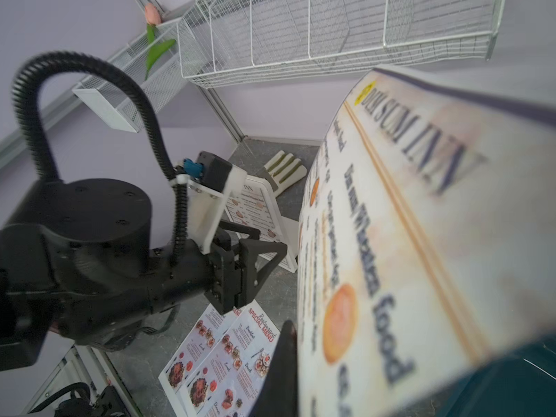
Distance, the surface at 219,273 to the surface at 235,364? 315 millimeters
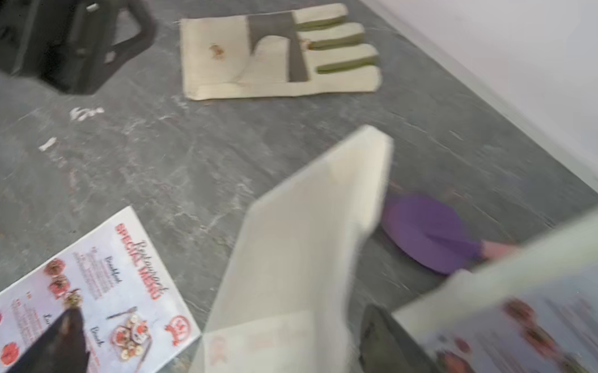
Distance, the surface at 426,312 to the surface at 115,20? 320 millimeters
